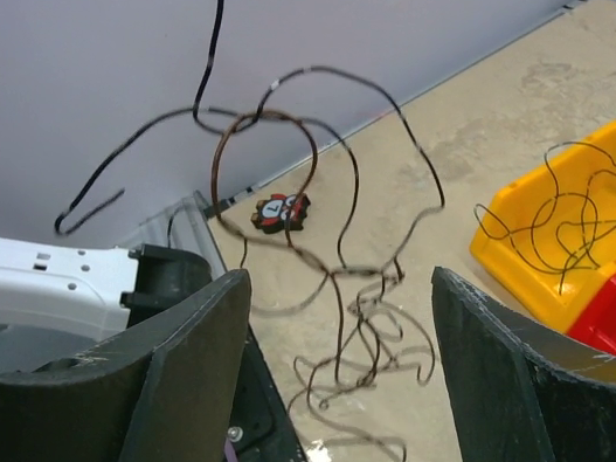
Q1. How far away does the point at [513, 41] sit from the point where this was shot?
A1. about 697 mm

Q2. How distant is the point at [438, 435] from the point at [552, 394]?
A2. about 349 mm

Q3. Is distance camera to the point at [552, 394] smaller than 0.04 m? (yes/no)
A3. no

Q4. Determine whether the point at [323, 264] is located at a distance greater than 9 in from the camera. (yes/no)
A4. yes

